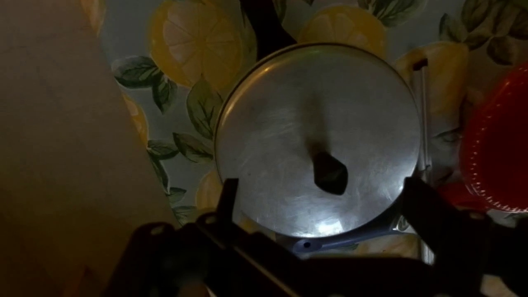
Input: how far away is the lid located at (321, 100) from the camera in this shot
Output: 20.4 centimeters
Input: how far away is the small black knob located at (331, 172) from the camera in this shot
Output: 19.2 centimeters
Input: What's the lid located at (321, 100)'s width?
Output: 14.9 centimeters
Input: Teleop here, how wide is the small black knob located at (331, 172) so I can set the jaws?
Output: 2.2 centimeters
